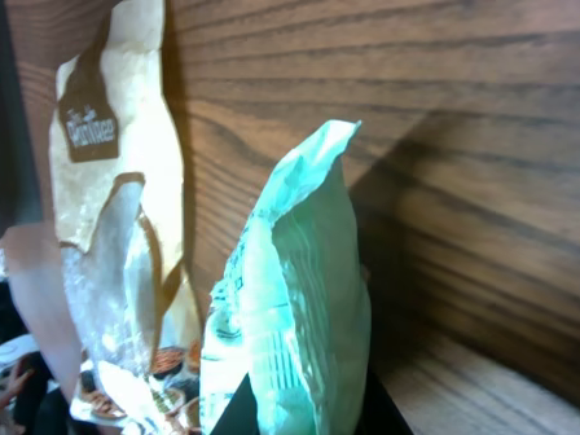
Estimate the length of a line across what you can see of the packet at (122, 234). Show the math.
True size ~ 19.6 cm
Opposite edges: (100, 26), (144, 428)
Size in the image = sqrt((144 - 100)**2 + (428 - 26)**2) = 404 px
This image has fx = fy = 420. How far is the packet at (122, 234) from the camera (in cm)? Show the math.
Distance from the camera = focal length * true size / size in the image = 420 * 19.6 / 404 = 20.4 cm
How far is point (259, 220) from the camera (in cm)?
7.5
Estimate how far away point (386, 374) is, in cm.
12.0
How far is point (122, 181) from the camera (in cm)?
19.9
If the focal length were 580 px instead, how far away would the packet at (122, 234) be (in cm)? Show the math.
Distance from the camera = focal length * true size / size in the image = 580 * 19.6 / 404 = 28.1 cm
